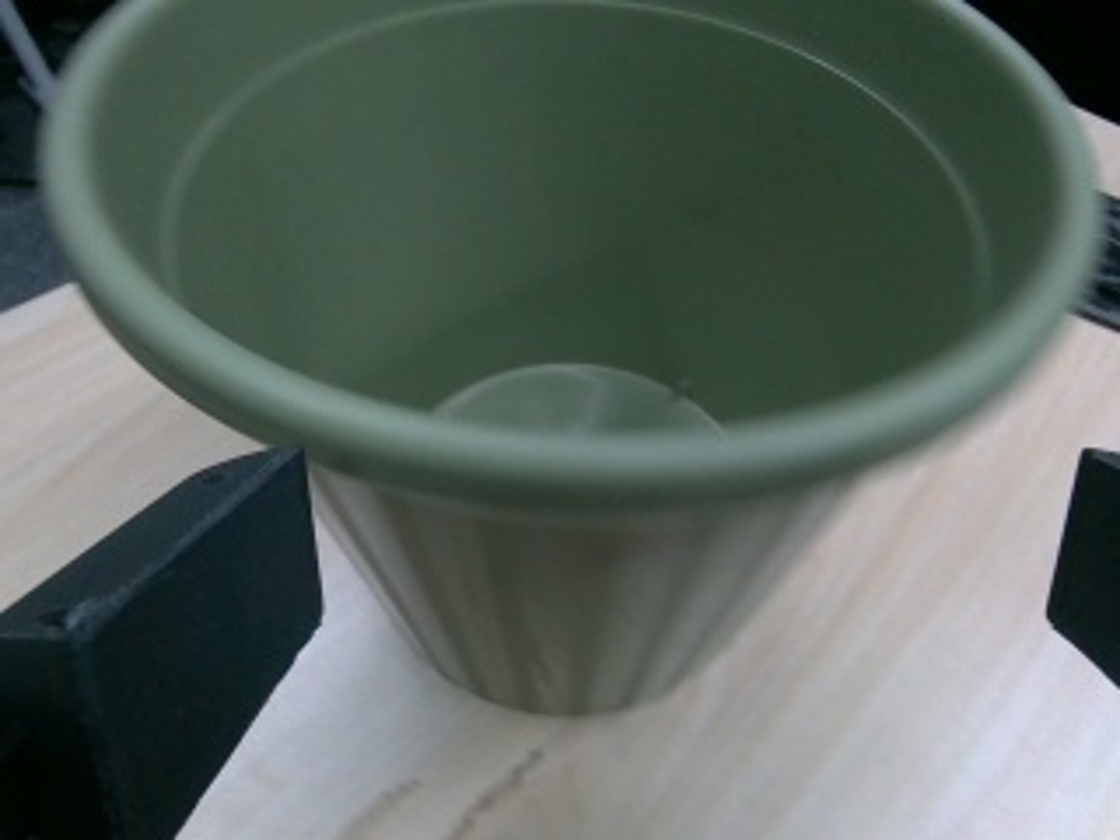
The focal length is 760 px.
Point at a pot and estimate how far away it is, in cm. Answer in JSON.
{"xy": [575, 351], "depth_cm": 34.0}
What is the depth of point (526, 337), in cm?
33.1
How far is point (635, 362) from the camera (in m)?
0.339
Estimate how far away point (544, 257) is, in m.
0.308
